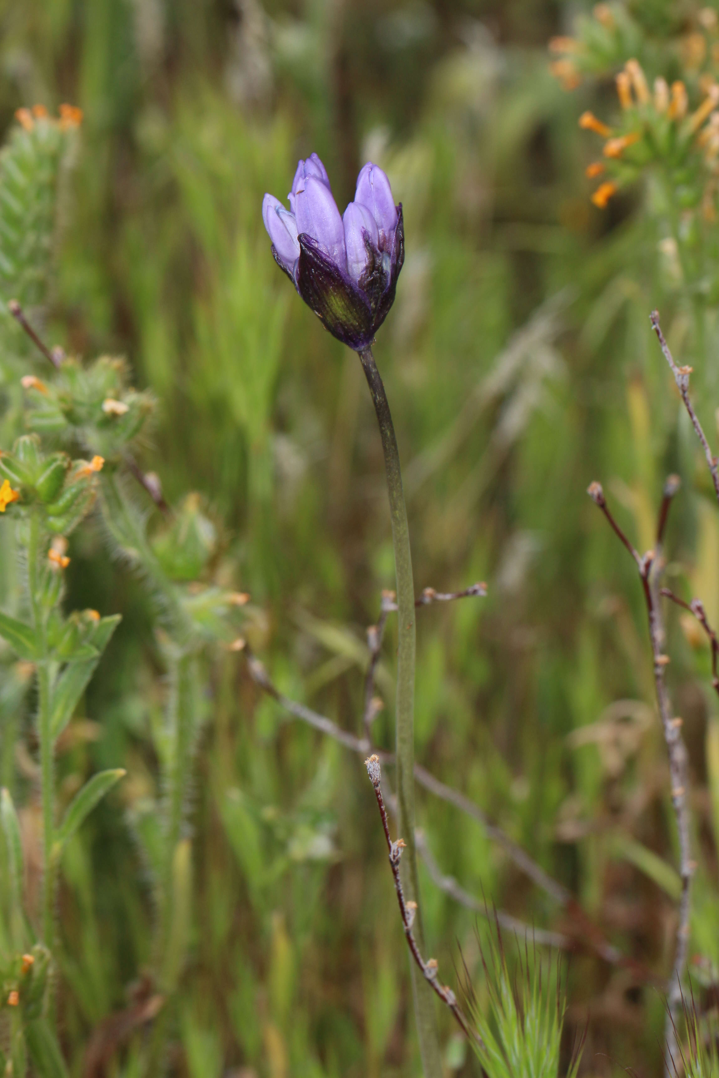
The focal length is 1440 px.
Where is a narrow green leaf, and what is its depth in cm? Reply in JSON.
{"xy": [178, 915], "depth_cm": 20.5}
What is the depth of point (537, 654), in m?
0.274
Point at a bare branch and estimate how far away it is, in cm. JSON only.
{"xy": [465, 807], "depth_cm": 20.5}
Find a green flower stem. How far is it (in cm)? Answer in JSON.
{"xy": [43, 735], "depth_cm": 17.5}
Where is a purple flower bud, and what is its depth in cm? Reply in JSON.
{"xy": [340, 250], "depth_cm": 15.0}
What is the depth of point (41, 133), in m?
0.210
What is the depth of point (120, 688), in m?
0.258
